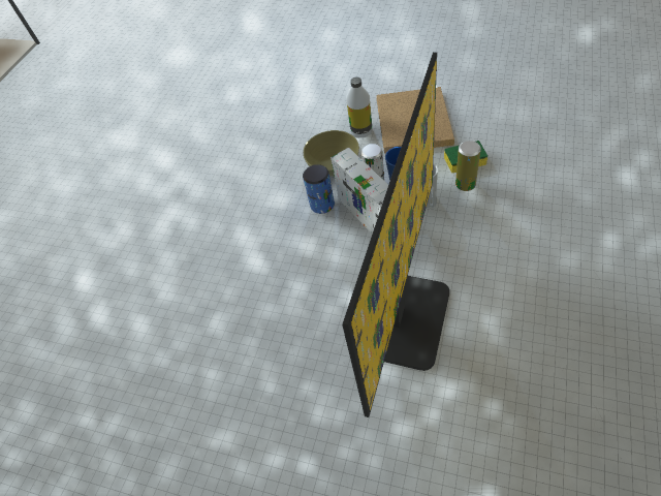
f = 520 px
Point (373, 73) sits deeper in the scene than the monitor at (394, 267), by 83 cm.
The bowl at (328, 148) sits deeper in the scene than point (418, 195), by 49 cm.
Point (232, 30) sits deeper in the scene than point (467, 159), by 70 cm.
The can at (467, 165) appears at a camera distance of 128 cm.
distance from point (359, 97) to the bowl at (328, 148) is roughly 17 cm
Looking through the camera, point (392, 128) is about 150 cm away.
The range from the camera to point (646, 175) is 131 cm.
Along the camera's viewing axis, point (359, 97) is 142 cm out.
